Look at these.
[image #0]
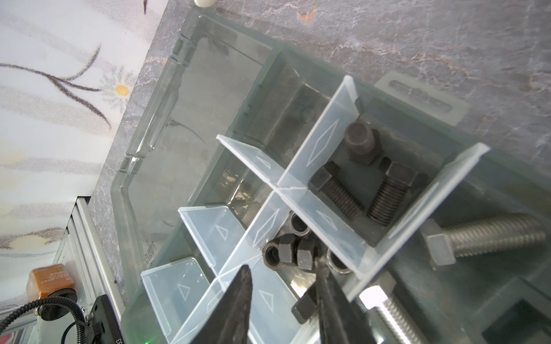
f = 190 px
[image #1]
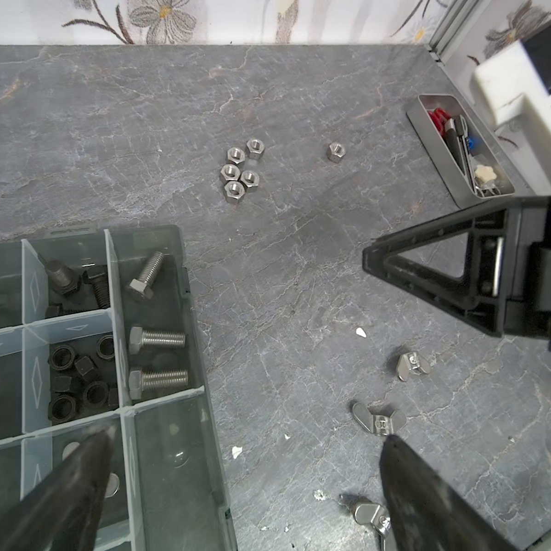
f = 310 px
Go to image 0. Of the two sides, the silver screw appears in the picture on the right.
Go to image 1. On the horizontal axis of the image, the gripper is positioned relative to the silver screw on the right.
